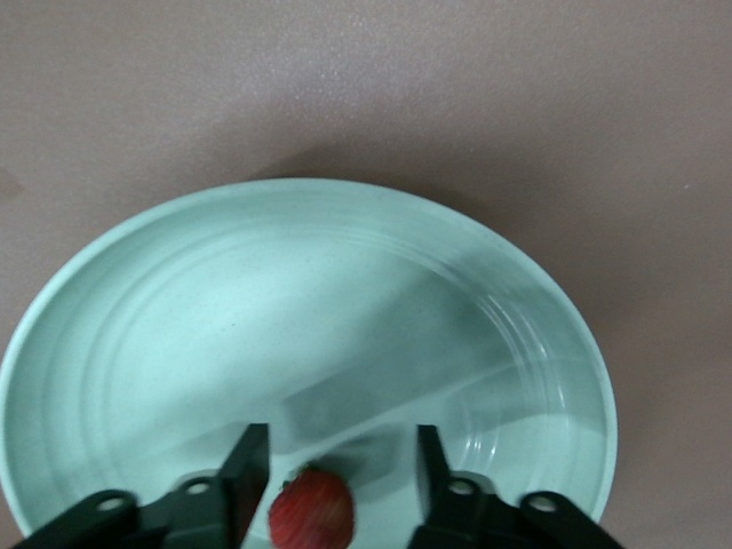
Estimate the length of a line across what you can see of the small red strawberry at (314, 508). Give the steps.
Physical size ≈ 2.8 cm
Endpoints: (270, 508), (353, 508)
Size in pixels = 353 - 270 = 83 px
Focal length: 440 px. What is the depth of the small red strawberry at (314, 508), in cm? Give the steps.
Depth = focal length · physical size / size in pixels = 440 · 2.8 / 83 = 14.8 cm
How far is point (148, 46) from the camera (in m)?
0.123
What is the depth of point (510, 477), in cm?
16.5
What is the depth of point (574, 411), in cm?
14.8
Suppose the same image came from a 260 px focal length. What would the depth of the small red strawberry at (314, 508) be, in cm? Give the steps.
Depth = focal length · physical size / size in pixels = 260 · 2.8 / 83 = 8.8 cm
